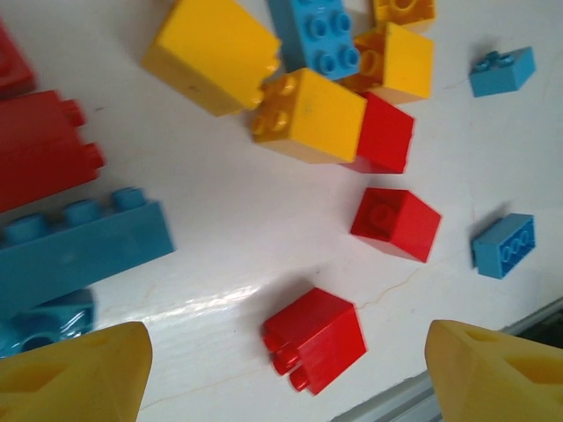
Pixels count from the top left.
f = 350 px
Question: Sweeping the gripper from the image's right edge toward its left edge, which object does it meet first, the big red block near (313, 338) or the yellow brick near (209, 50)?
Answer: the big red block

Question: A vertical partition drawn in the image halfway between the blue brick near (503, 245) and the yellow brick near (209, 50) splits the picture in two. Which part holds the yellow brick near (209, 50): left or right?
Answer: left

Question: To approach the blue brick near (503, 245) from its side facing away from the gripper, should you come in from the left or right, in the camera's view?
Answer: right

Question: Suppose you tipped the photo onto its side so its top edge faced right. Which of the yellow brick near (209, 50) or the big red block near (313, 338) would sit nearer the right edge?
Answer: the yellow brick

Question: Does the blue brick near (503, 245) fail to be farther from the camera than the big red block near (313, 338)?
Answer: no

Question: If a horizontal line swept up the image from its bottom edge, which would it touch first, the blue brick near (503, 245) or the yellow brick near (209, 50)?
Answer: the blue brick

